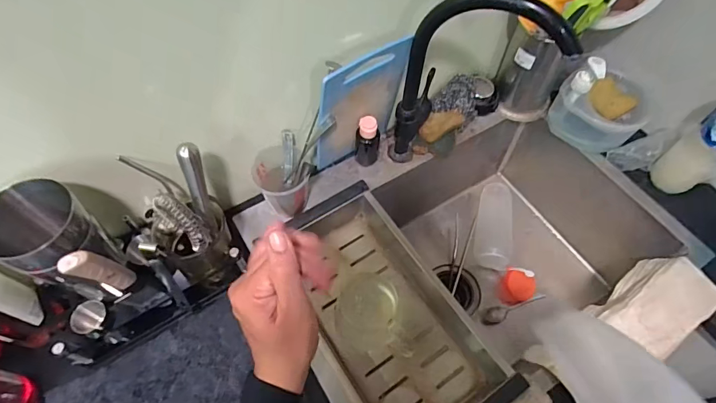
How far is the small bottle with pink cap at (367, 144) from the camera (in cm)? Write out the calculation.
Edge pixels: (368, 115), (366, 166)
Real size ≈ 8.4 cm
Size in pixels = √((368 − 366)² + (166 − 115)²) = 51 px
Focal length ≈ 410 px
Depth = focal length × real size / size in pixels = 410 × 8.4 / 51 = 67.5 cm
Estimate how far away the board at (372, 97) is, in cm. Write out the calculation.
Edge pixels: (411, 37), (317, 166)
Real size ≈ 24.1 cm
Size in pixels = √((411 − 317)² + (166 − 37)²) = 160 px
Depth = focal length × real size / size in pixels = 410 × 24.1 / 160 = 61.8 cm
